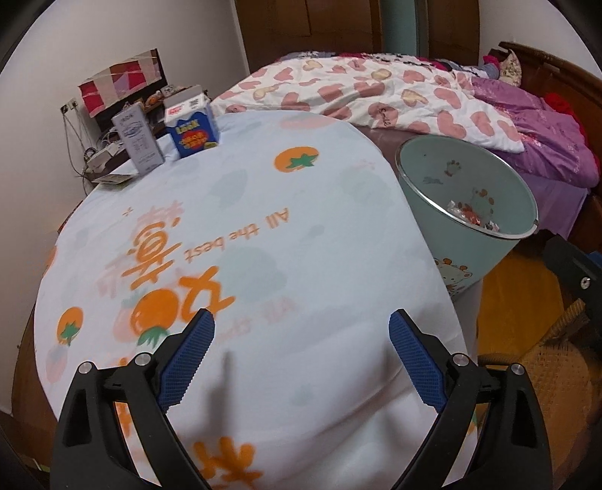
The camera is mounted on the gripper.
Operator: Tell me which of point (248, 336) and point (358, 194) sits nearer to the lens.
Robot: Point (248, 336)
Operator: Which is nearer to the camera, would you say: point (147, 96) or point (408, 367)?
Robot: Point (408, 367)
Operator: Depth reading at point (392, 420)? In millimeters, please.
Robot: About 97 mm
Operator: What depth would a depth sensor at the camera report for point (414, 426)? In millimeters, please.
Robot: About 90 mm
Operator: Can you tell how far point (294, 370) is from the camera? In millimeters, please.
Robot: About 119 mm
